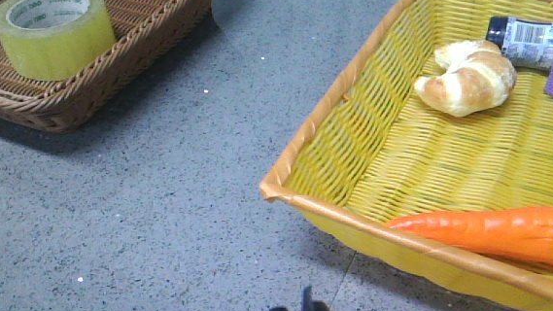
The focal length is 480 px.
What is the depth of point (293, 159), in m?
0.33
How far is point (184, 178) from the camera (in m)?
0.42
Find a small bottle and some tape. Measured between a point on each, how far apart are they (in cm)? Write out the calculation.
Small bottle: pixel (530, 43), depth ≈ 47.2 cm
Tape: pixel (52, 32), depth ≈ 46.2 cm
Gap across the image ≈ 46.2 cm
Depth gap = 47.2 − 46.2 = 1.0 cm
Distance = √(gap across the image² + depth gap²) = √(46.2² + 1.0²) = 46.2 cm
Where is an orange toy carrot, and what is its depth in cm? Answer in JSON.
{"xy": [544, 234], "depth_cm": 31.4}
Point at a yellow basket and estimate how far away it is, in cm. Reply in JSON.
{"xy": [374, 156], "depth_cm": 41.6}
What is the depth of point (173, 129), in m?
0.47
